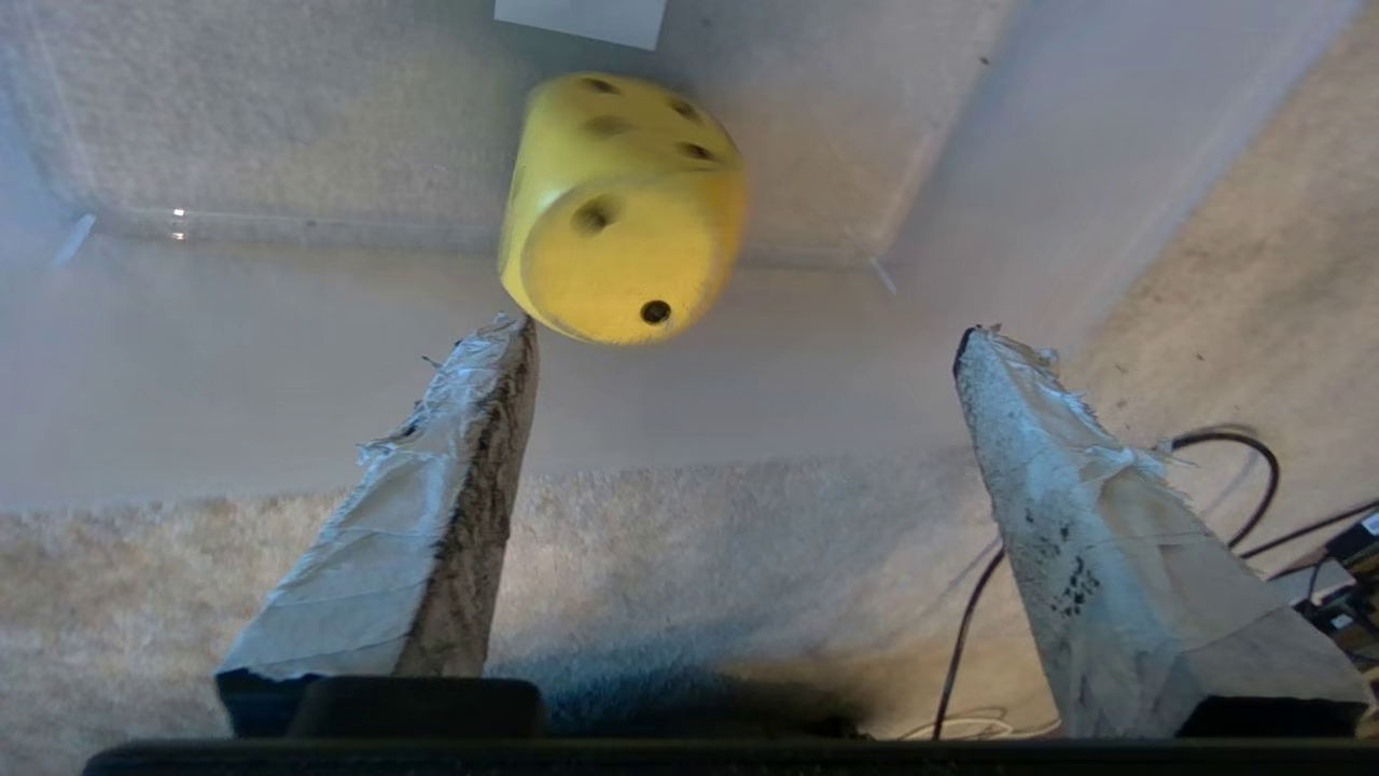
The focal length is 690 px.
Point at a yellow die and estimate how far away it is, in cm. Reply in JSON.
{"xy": [623, 206], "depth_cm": 14.3}
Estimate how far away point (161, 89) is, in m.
0.151
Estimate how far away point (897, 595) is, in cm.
49.3
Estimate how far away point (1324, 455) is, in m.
0.563
